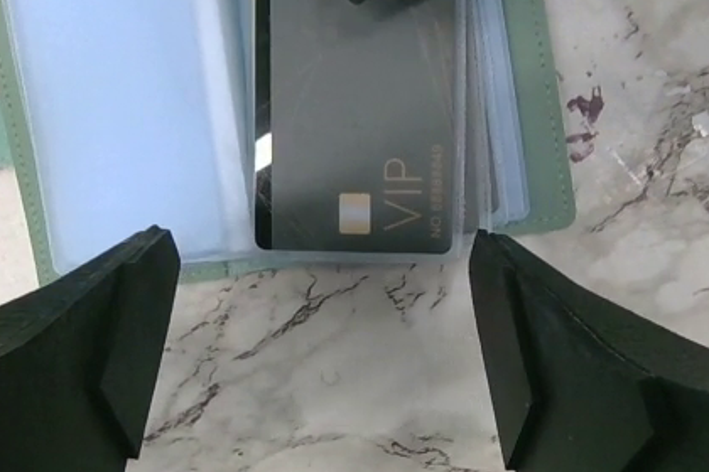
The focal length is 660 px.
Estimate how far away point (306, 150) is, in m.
0.181
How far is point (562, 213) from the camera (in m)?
0.192
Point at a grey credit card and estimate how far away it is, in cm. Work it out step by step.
Location: (358, 169)
Opposite edges: (255, 95), (454, 95)
Apparent size = 454 - 255 = 199 px
True size ≈ 5.4 cm
Depth = focal length × true size / apparent size = 660 × 5.4 / 199 = 17.9 cm
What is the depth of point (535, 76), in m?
0.189
